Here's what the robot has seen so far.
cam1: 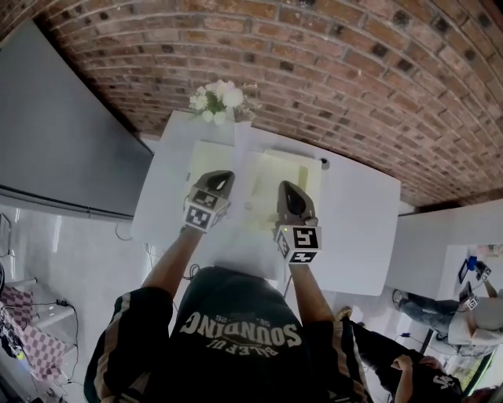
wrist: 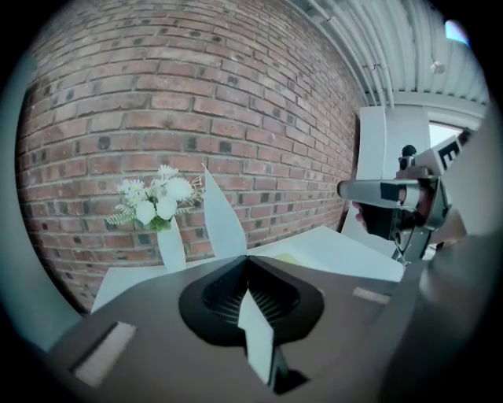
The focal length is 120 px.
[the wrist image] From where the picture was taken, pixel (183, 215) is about 342 mm away.
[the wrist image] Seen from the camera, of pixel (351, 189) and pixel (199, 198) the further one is pixel (199, 198).
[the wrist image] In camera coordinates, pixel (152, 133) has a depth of 239 mm.
